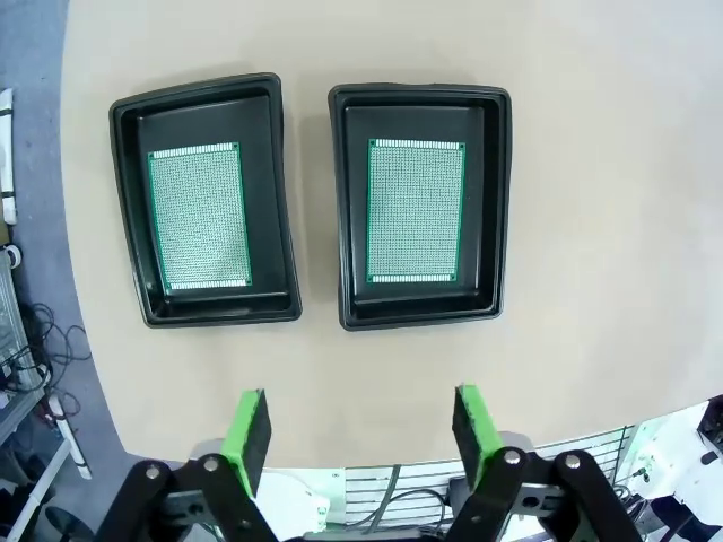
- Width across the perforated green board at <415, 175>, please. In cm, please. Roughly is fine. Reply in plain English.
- The span of the perforated green board at <415, 175> from edge to edge is 8 centimeters.
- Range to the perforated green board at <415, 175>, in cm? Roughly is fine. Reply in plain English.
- From where the picture was taken, the perforated green board at <415, 175> is about 32 centimeters away.
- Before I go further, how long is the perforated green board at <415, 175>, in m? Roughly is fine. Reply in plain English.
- From one end to the other, the perforated green board at <415, 175> is roughly 0.12 meters.
